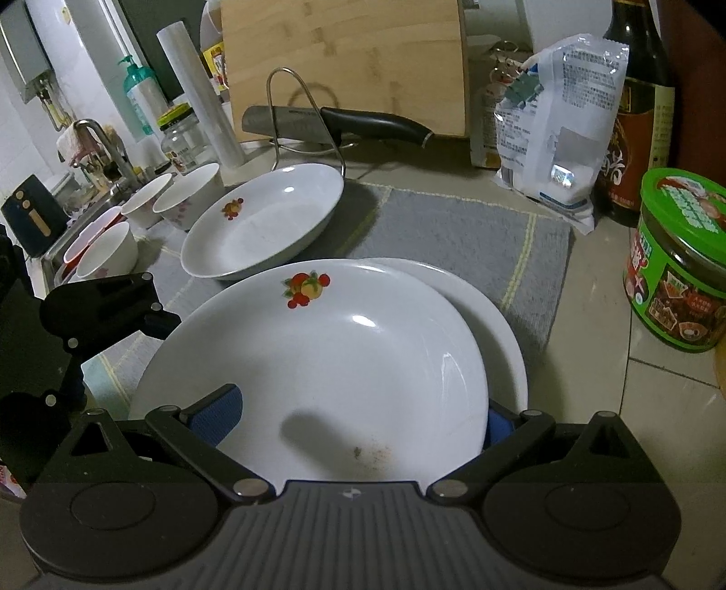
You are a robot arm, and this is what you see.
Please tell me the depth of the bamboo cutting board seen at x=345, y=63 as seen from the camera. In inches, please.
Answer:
11.4 inches.
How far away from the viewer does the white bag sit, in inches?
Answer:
7.9 inches.
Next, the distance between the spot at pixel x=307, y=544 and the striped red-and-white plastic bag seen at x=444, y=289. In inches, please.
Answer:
I can't tell, because I don't see any striped red-and-white plastic bag.
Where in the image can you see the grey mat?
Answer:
x=453, y=236
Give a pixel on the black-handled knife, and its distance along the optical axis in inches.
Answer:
x=345, y=125, 12.4 inches
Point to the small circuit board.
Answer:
I don't see any small circuit board in this image.
